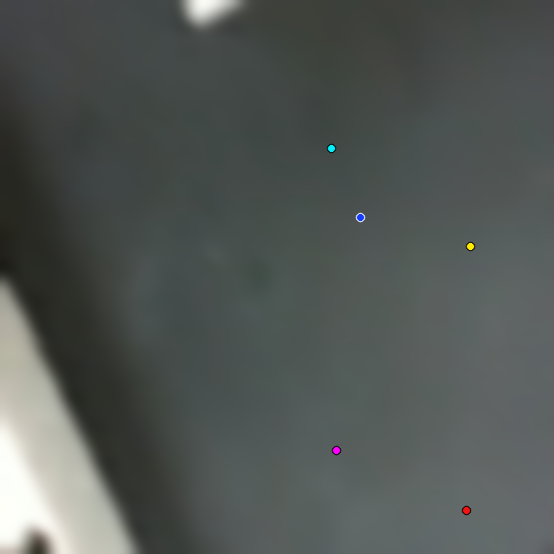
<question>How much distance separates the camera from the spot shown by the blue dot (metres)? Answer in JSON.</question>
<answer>{"estimate_m": 0.198}</answer>
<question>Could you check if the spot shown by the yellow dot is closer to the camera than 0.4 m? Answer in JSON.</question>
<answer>{"estimate": true}</answer>
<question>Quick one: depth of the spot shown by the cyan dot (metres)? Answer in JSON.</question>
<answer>{"estimate_m": 0.194}</answer>
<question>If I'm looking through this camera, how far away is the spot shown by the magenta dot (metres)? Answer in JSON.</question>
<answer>{"estimate_m": 0.211}</answer>
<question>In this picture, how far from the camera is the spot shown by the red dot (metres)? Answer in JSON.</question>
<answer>{"estimate_m": 0.215}</answer>
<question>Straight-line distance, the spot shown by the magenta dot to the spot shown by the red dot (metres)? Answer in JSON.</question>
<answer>{"estimate_m": 0.046}</answer>
